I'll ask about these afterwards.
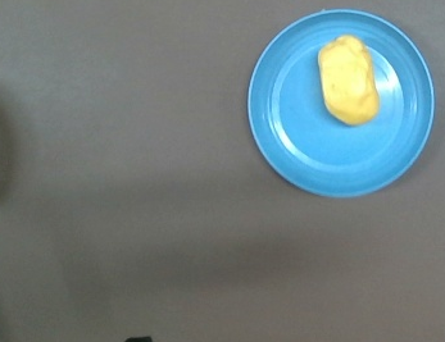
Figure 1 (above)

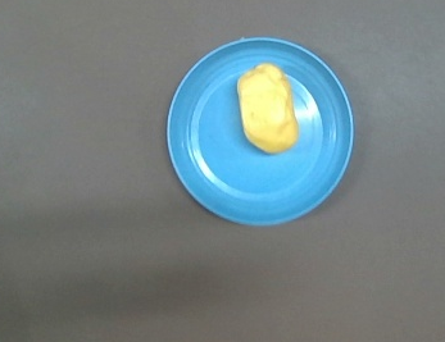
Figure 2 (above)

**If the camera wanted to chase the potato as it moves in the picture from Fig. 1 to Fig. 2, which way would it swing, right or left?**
left

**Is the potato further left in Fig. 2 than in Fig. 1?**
yes

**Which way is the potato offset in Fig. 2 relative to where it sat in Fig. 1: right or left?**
left

